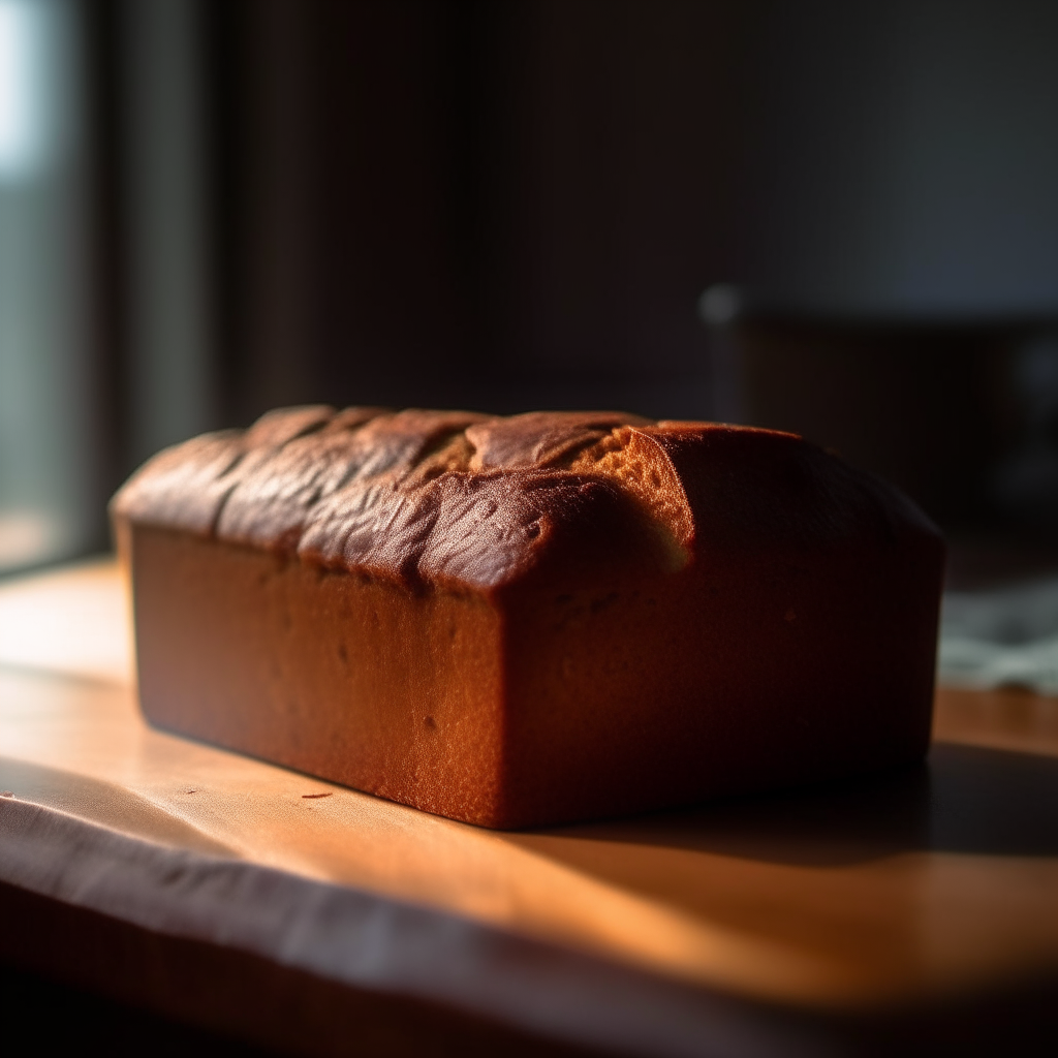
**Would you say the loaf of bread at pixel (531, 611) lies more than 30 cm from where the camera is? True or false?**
true

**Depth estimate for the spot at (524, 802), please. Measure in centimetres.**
roughly 56.4 cm

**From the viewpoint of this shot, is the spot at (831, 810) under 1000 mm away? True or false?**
true

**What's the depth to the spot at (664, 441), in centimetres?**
roughly 59.4 cm

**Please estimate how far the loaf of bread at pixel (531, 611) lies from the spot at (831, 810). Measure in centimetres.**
roughly 9.8 cm

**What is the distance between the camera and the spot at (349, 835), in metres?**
roughly 0.561 m

